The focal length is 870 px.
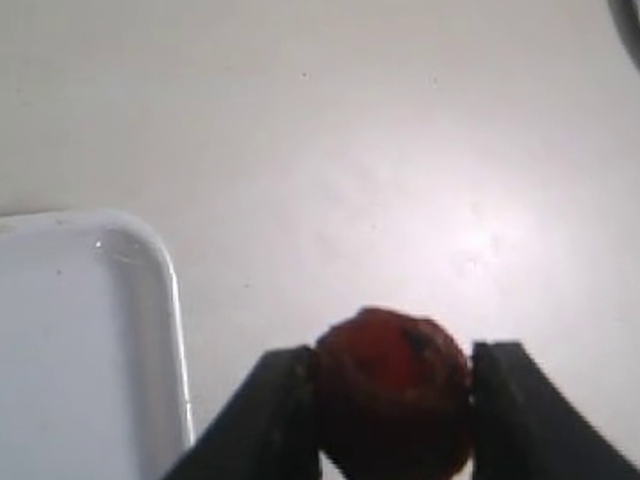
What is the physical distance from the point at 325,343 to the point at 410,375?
1.3 centimetres

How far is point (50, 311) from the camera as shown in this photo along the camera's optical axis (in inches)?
12.50

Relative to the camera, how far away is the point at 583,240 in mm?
611

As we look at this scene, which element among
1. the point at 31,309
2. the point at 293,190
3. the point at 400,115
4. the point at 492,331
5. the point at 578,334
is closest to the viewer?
the point at 31,309

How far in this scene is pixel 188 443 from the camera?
13.76 inches

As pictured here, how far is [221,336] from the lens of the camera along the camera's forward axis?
37.4 cm

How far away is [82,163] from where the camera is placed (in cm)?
33.1

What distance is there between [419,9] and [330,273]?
169 millimetres

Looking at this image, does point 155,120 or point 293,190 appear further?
point 293,190

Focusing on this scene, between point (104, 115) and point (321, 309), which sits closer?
point (104, 115)

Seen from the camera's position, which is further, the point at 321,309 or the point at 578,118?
the point at 578,118

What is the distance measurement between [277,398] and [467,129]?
434 mm

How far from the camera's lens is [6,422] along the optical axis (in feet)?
0.999

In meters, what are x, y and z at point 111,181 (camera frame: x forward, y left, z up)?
(0.339, 0.079, 0.023)

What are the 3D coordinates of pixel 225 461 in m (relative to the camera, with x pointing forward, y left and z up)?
(0.089, 0.009, -0.022)

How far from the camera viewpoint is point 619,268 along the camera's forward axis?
649 mm

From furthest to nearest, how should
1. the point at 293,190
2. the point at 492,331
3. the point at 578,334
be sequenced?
the point at 578,334 → the point at 492,331 → the point at 293,190

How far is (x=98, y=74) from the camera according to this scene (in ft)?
1.107

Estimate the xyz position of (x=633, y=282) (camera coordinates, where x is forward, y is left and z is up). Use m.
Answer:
(0.664, -0.241, -0.033)

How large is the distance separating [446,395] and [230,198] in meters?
0.275

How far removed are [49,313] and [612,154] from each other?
1.546 ft

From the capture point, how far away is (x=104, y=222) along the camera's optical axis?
12.88 inches

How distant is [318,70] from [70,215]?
0.515 feet
